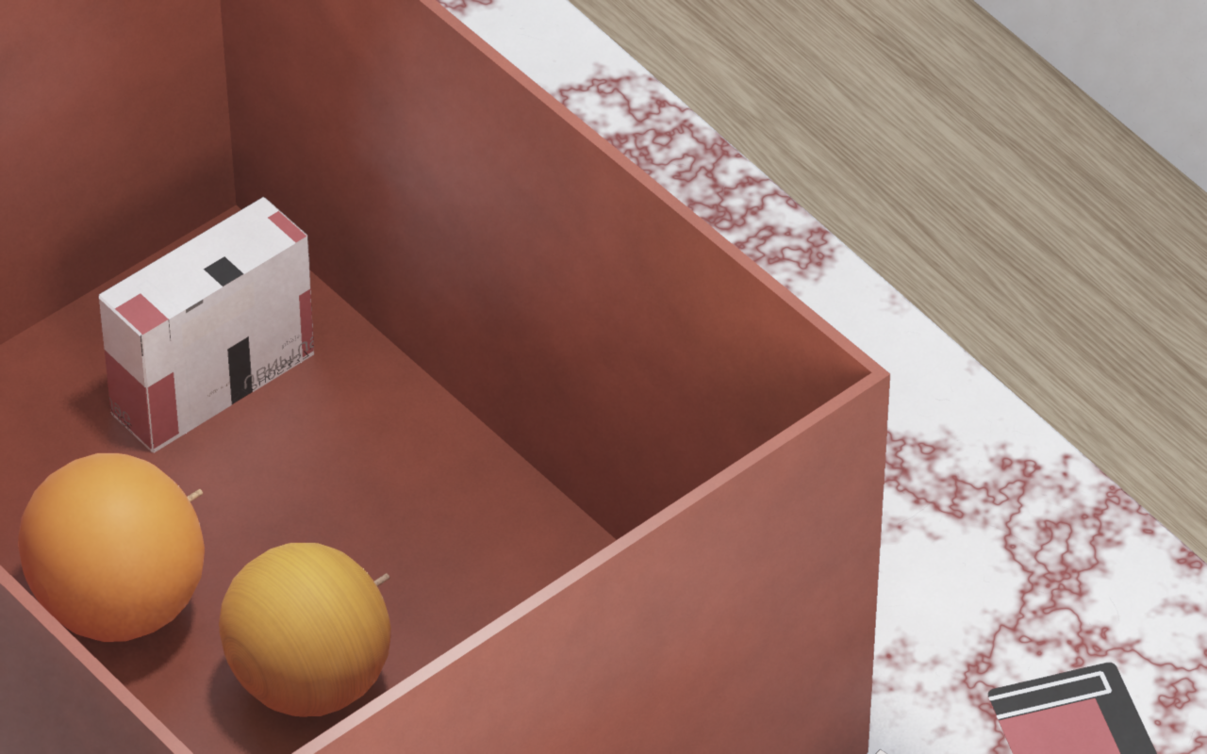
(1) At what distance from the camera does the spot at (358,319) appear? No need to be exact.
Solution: 2.1 meters
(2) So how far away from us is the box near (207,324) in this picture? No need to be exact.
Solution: 2.1 meters
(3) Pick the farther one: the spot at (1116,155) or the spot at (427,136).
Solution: the spot at (1116,155)
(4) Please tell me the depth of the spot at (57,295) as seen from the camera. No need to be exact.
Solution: 2.1 meters
